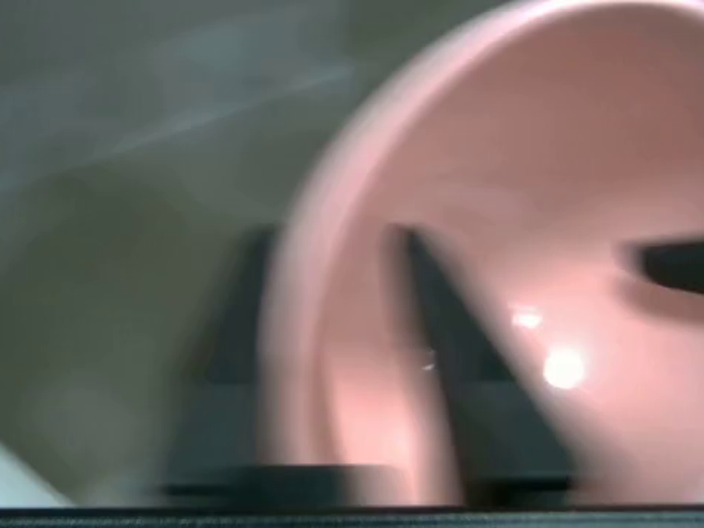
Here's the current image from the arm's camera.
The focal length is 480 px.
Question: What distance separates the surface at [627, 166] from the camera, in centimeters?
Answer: Maybe 15.8 centimeters.

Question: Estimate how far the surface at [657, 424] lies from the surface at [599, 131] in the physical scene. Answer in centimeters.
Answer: approx 9.5 centimeters

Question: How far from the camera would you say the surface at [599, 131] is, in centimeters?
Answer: Around 14.7 centimeters.

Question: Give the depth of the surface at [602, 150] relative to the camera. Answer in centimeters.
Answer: The camera is 15.3 centimeters from the surface at [602, 150].

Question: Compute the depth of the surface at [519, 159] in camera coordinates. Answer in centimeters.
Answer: Maybe 15.2 centimeters.

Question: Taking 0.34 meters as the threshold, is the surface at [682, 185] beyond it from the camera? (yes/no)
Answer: no

